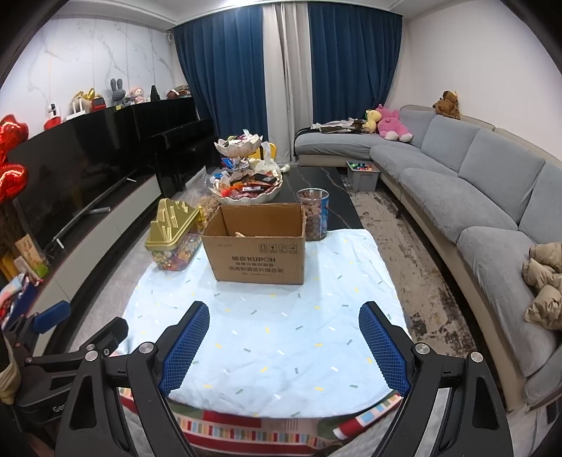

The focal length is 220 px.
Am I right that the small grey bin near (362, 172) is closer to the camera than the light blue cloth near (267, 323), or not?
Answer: no
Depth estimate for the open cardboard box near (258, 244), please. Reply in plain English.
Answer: It's roughly 465 mm from the lens.
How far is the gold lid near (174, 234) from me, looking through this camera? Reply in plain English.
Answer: Around 564 mm.
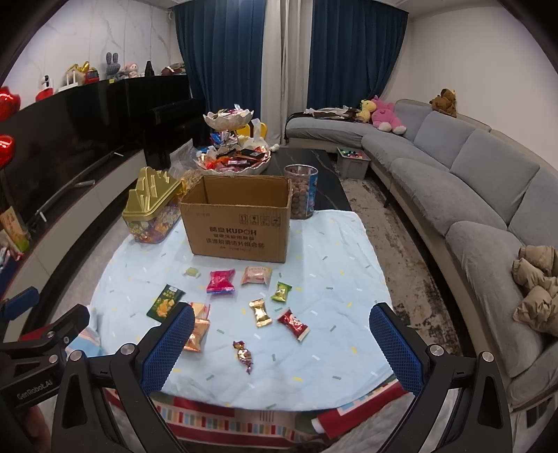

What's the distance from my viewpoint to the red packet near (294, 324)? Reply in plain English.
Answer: 362 mm from the camera.
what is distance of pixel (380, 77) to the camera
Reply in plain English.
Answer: I'd say 1996 mm.
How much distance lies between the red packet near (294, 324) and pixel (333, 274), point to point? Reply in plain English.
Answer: Somewhere around 162 mm.
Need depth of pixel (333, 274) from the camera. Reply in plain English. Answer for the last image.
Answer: The camera is 473 mm from pixel (333, 274).
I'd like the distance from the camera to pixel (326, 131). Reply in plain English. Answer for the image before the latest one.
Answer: 2058 mm, roughly.
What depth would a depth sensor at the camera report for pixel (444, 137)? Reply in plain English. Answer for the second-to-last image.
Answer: Maybe 1389 mm.
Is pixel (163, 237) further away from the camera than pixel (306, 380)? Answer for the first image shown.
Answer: yes
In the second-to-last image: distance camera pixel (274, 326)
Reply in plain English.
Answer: Pixel (274, 326) sits about 445 mm away.
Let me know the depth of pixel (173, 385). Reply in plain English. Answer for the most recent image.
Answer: Depth: 268 mm.
